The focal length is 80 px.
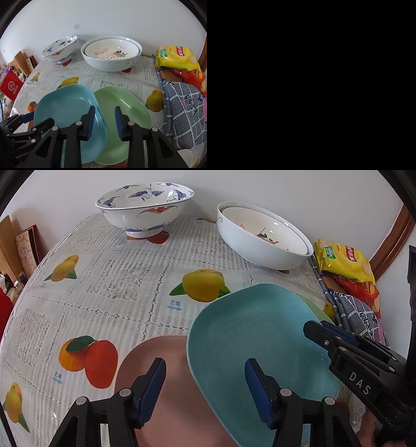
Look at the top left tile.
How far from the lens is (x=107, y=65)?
19.1cm

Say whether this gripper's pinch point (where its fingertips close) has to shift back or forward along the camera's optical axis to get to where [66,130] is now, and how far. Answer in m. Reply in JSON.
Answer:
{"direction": "back", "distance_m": 0.067}

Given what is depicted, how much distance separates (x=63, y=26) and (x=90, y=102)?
42.5cm

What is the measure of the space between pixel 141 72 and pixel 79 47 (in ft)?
1.11

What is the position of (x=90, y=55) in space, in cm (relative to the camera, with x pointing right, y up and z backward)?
(-5.1, 11.3, -25.9)

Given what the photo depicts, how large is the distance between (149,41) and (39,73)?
54.1 cm

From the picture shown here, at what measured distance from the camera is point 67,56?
11.01 inches

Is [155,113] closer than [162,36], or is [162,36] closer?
[155,113]

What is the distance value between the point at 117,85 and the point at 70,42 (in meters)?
0.33

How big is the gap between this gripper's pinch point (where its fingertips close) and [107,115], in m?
0.04

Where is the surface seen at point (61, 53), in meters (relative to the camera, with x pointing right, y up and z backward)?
(-0.161, 0.126, -0.238)

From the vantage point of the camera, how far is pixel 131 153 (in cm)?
4.0

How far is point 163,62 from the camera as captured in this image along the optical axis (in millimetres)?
201

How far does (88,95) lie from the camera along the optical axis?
0.14m

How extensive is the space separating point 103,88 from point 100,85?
3.9 cm

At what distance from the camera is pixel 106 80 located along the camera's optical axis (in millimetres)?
217

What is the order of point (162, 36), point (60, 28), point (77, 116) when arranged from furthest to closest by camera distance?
1. point (60, 28)
2. point (162, 36)
3. point (77, 116)

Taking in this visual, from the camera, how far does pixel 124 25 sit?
24.8 centimetres

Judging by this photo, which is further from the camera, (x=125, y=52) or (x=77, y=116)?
(x=125, y=52)

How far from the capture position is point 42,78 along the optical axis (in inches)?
10.37

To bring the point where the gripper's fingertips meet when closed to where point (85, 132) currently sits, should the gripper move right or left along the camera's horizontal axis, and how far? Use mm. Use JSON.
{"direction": "left", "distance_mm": 18}

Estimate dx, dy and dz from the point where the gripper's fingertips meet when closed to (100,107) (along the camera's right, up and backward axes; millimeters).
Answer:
(-11, -6, -45)

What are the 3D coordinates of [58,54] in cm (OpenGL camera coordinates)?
(-16.9, 12.2, -23.6)

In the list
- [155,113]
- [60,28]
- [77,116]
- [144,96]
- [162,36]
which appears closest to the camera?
[77,116]

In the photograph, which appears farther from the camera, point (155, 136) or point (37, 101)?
point (37, 101)

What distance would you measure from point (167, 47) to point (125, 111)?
0.28m

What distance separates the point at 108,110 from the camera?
171 mm
